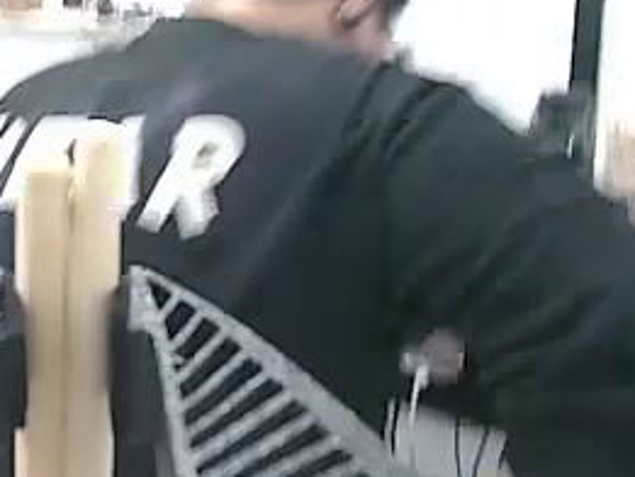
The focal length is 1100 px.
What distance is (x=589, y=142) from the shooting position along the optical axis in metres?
1.058

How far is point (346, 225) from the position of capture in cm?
64.9

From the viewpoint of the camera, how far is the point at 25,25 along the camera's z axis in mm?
2039

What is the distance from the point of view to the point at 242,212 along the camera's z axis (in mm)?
641

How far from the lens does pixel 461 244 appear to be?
2.071 ft
